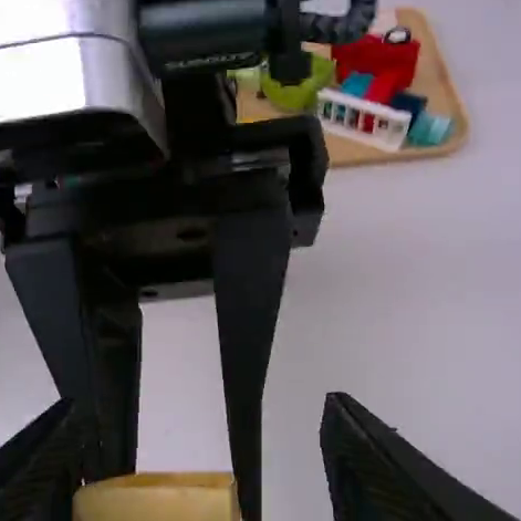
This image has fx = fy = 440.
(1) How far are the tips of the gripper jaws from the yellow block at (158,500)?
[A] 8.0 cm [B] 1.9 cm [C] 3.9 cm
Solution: B
